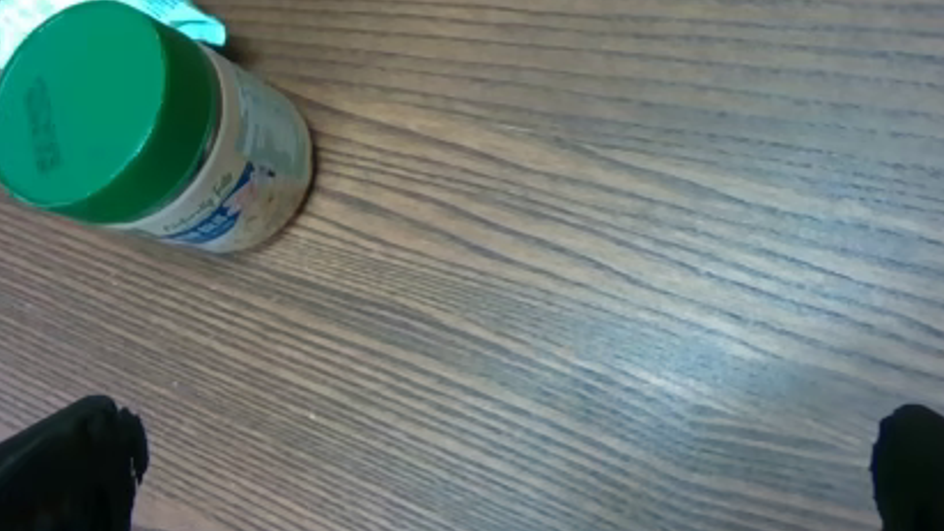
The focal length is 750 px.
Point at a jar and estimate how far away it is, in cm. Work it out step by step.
Position in the image: (148, 143)
Edge pixels: (107, 226), (197, 45)
Apparent span = √((197 − 107)² + (226 − 45)²) = 202 px
True span ≈ 6.1 cm
Distance from the camera = focal length × true span ÷ apparent span = 750 × 6.1 ÷ 202 = 22.6 cm
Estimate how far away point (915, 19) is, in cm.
24.3
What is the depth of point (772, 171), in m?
0.242
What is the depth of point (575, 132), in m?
0.264
